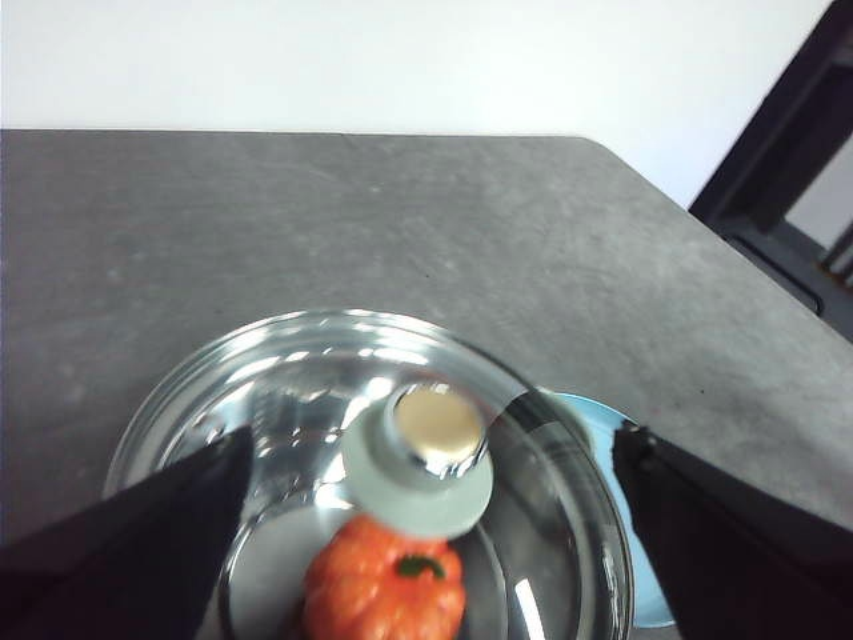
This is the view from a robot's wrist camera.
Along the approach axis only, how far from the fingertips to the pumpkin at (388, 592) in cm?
10.6

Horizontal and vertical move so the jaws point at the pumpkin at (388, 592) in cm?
2.2 to the left, 14.7 down

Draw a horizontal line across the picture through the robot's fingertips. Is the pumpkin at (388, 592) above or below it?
below

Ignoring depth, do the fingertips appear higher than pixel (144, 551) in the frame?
yes

